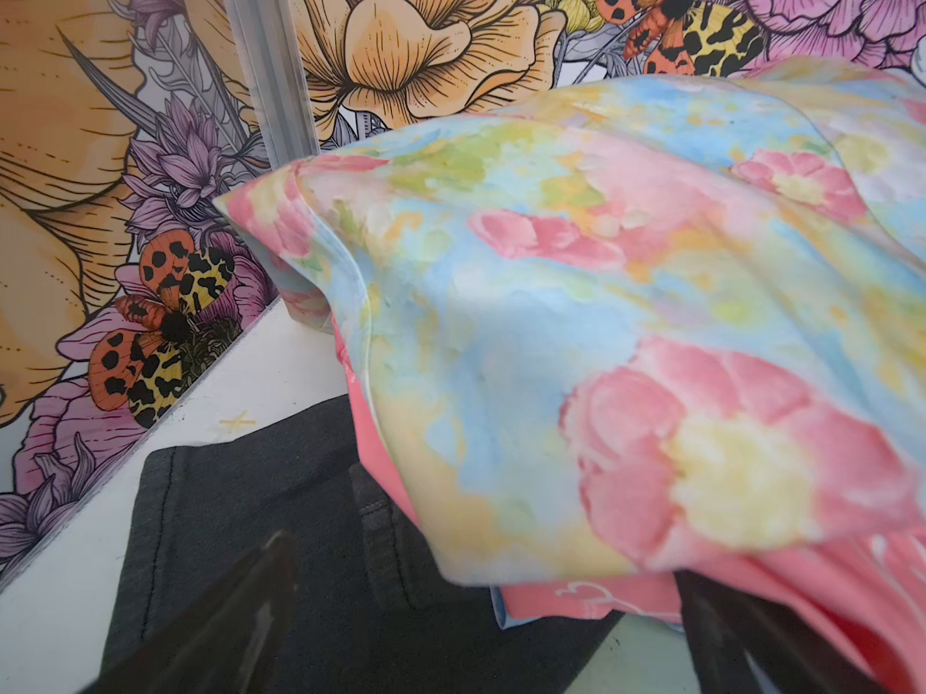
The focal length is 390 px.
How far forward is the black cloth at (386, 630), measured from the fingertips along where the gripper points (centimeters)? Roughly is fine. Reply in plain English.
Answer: Moving straight along its axis, the tool tip reaches the level of the black cloth at (386, 630) after 4 cm.
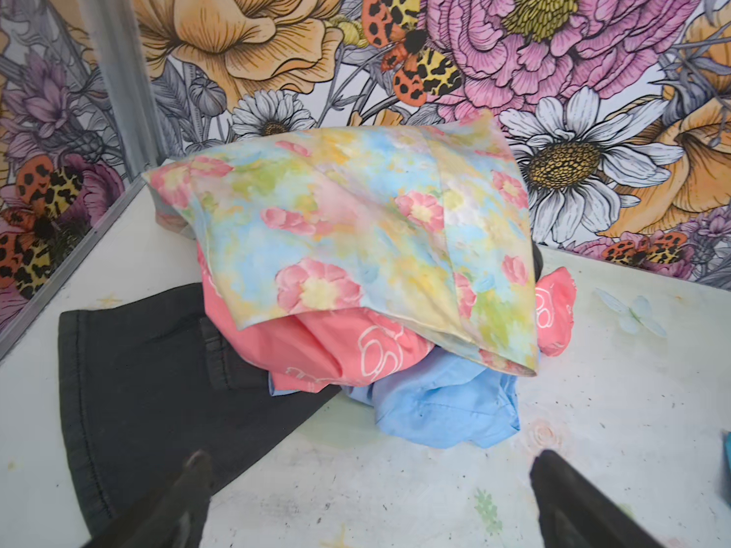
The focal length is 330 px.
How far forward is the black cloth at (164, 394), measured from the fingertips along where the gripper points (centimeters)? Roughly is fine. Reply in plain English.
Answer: Moving straight along its axis, the tool tip reaches the level of the black cloth at (164, 394) after 17 cm.
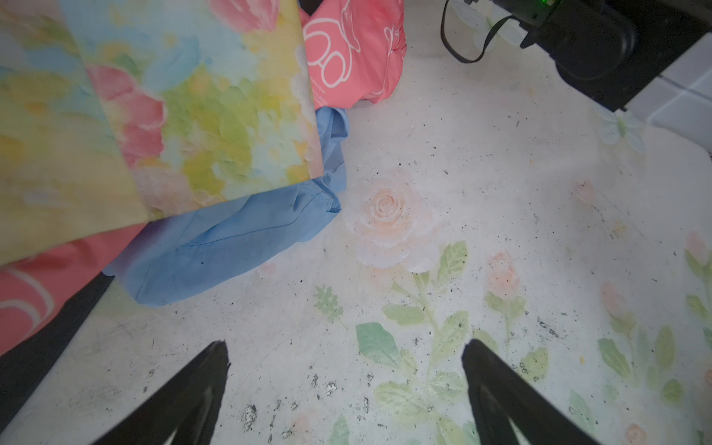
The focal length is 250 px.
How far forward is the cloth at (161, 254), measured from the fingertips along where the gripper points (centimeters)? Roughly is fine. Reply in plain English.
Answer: Moving straight along its axis, the tool tip reaches the level of the cloth at (161, 254) after 7 cm.
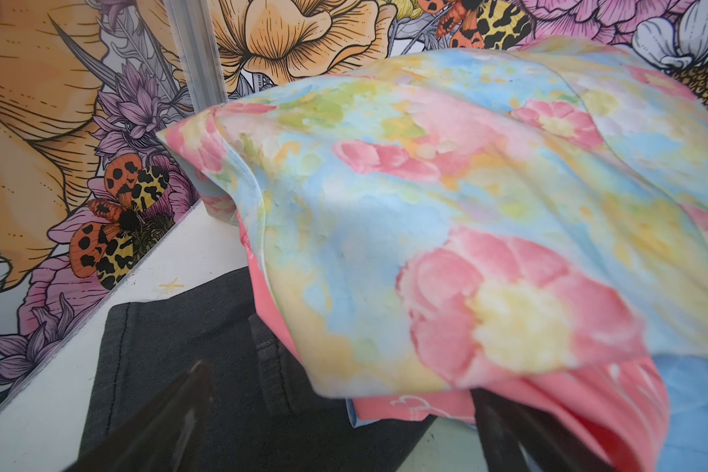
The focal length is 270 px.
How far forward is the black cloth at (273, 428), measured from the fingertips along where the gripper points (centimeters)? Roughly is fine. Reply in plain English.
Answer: Moving straight along its axis, the tool tip reaches the level of the black cloth at (273, 428) after 4 cm.
